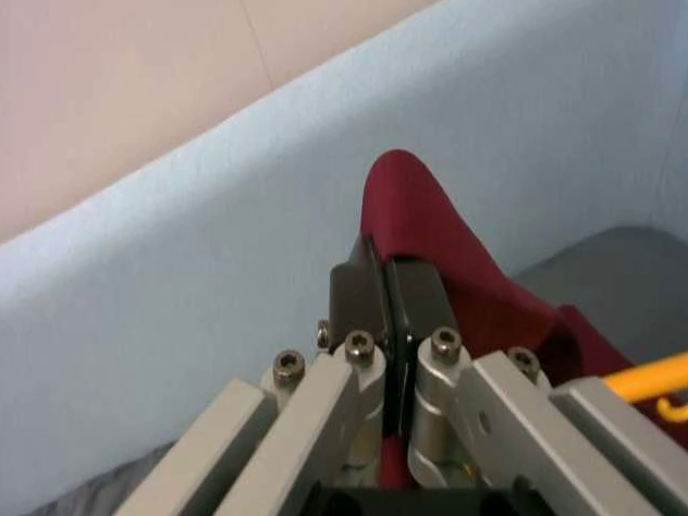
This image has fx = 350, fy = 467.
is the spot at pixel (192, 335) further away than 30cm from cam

Yes

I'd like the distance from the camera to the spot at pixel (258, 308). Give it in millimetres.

591mm

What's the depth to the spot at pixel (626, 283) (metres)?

0.57m

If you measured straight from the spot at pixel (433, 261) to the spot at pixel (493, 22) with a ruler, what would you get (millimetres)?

408mm

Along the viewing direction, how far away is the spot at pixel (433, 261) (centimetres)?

13cm

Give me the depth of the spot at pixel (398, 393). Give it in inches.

4in

